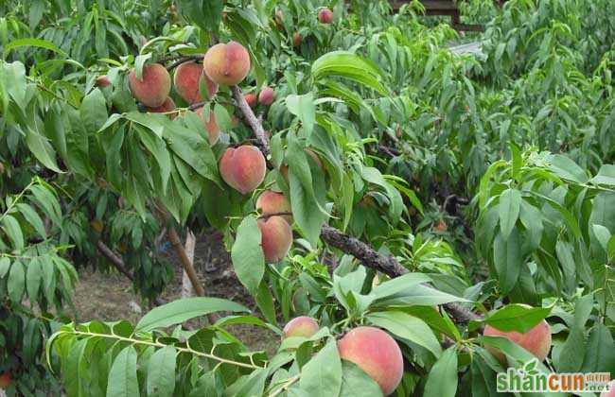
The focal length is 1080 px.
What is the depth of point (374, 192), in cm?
168.3
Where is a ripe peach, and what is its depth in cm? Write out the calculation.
Position in the image: (524, 340)
Edge pixels: (485, 344), (550, 340)
Size in the image = √((550 − 485)² + (344 − 340)²) = 65 px
Real size ≈ 6.9 cm
Distance = focal length × real size ÷ size in the image = 1080 × 6.9 ÷ 65 = 114.6 cm
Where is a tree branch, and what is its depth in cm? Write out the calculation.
Position in the image: (344, 239)
Edge pixels: (231, 90), (465, 322)
Size in the image = √((465 − 231)² + (322 − 90)²) = 330 px
Real size ≈ 44.2 cm
Distance = focal length × real size ÷ size in the image = 1080 × 44.2 ÷ 330 = 144.7 cm
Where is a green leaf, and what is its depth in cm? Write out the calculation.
Position in the image: (185, 312)
Edge pixels: (136, 324), (246, 307)
Size in the image = √((246 − 136)² + (324 − 307)²) = 111 px
Real size ≈ 12.6 cm
Distance = focal length × real size ÷ size in the image = 1080 × 12.6 ÷ 111 = 122.6 cm
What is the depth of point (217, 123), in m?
1.436
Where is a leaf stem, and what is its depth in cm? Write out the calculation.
Position in the image: (163, 345)
Edge pixels: (74, 330), (261, 368)
Size in the image = √((261 − 74)² + (368 − 330)²) = 191 px
Real size ≈ 21.2 cm
Distance = focal length × real size ÷ size in the image = 1080 × 21.2 ÷ 191 = 119.9 cm
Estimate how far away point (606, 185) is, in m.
1.333
